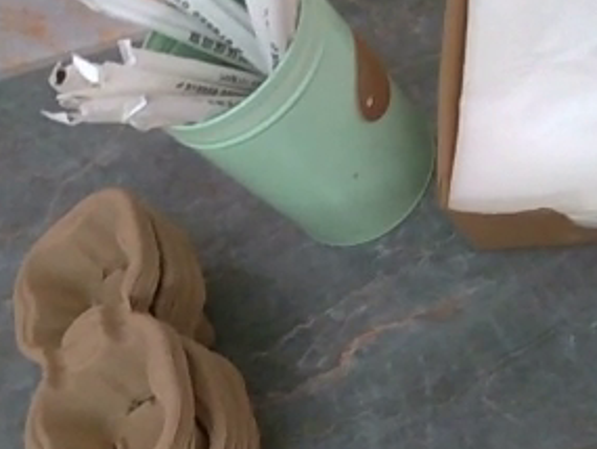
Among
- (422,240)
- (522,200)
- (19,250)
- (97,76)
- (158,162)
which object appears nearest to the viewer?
(97,76)

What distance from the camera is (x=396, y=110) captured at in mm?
461

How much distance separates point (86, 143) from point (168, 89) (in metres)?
0.336

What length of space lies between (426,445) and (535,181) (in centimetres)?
15.0

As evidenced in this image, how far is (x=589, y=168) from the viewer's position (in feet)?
1.326

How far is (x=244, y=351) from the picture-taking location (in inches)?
20.60

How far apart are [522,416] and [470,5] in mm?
234

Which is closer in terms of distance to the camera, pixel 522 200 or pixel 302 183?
pixel 522 200

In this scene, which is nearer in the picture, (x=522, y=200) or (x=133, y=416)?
(x=522, y=200)

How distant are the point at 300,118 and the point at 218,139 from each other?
4.2 centimetres

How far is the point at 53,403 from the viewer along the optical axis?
45.1 centimetres

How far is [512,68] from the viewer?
451mm

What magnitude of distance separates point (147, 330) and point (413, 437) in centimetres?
15.4

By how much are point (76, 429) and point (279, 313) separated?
0.145 meters

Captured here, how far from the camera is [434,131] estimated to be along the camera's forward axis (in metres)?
0.511

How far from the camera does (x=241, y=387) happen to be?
45.4cm

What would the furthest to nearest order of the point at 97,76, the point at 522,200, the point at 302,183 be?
the point at 302,183 > the point at 522,200 > the point at 97,76

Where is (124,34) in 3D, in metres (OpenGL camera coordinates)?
(-0.160, 0.173, -0.746)

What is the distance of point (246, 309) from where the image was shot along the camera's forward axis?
53.5 centimetres

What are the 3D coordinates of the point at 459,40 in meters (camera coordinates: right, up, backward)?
(0.091, 0.104, -0.471)

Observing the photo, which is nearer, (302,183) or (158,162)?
(302,183)

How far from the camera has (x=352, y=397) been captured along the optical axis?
471 mm

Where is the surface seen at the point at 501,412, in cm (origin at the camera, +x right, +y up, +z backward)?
(10.4, -9.6, -42.4)
